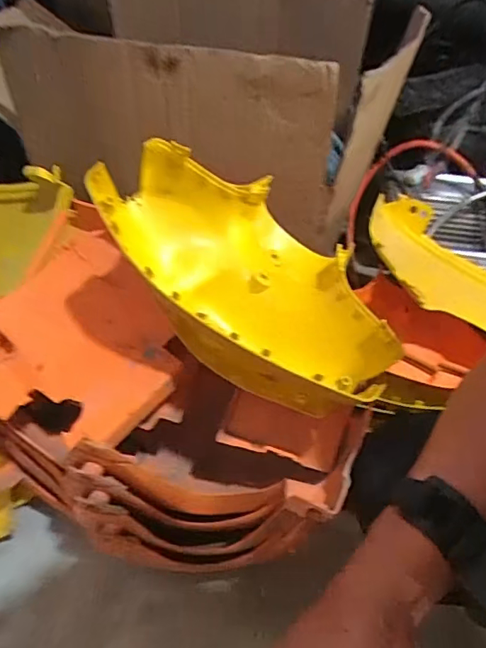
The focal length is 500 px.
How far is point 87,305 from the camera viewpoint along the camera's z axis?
0.600 m

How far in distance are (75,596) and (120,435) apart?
29.6 centimetres

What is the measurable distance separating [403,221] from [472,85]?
0.324 m

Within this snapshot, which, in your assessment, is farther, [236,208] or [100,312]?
[100,312]

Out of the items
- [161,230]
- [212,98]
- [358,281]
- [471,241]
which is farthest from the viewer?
[358,281]

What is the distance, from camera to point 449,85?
83.4 cm

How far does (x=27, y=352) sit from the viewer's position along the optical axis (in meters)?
0.560

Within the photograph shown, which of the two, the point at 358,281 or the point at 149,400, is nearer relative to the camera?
the point at 149,400

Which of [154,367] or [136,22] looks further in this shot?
[136,22]

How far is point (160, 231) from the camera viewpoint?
0.514m

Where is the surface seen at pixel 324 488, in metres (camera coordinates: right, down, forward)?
(0.077, 0.155, 0.468)

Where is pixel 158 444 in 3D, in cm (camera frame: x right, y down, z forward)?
(-11.3, 16.1, 67.2)

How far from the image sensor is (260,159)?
68.5 centimetres

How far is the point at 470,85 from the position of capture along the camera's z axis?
86.6 centimetres

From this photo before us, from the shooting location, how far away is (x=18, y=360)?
547mm

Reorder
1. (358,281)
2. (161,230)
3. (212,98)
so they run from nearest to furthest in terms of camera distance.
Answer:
(161,230) < (212,98) < (358,281)

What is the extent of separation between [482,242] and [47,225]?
68.1cm

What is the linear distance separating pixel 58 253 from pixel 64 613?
0.455 m

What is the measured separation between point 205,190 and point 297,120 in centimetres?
19.7

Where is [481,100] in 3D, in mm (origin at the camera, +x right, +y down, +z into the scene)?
(388, -364, 822)

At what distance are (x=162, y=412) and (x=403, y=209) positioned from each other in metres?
0.461

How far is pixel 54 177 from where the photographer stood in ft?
2.278

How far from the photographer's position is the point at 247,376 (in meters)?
0.500
